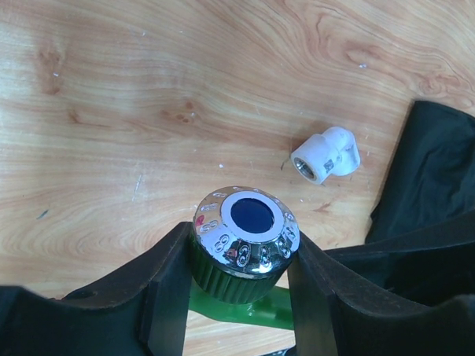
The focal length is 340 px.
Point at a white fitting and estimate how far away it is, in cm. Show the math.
Position in the image: (327, 156)
Opposite edges: (297, 168), (355, 144)
Apparent size = √((355 − 297)² + (168 − 144)²) = 63 px
True size ≈ 5.6 cm
Depth = focal length × true size / apparent size = 340 × 5.6 / 63 = 30.2 cm
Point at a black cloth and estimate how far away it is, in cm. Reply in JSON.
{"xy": [452, 147], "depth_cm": 44.0}
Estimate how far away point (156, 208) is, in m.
0.27
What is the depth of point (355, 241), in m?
0.43
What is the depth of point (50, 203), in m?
0.23
